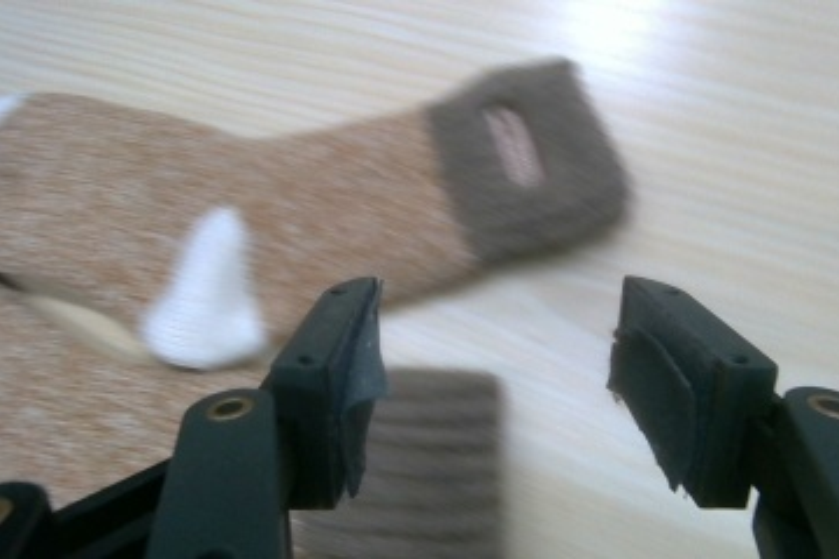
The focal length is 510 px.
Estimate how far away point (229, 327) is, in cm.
19.2
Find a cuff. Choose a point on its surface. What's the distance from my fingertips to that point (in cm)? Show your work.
Where the fingertips would meet: pixel (493, 308), depth ≈ 11.2 cm
Cuff: pixel (527, 159), depth ≈ 20.8 cm
Forward = object depth - fingertip depth = 20.8 - 11.2 = 9.6 cm
Right of the fingertips ≈ 2.2 cm
Down from the fingertips ≈ -5.5 cm
Total distance = √(forward² + right² + down²) = √(9.6² + 2.2² + (-5.5)²) = 11.3 cm
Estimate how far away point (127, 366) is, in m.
0.192
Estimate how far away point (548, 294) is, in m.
0.188
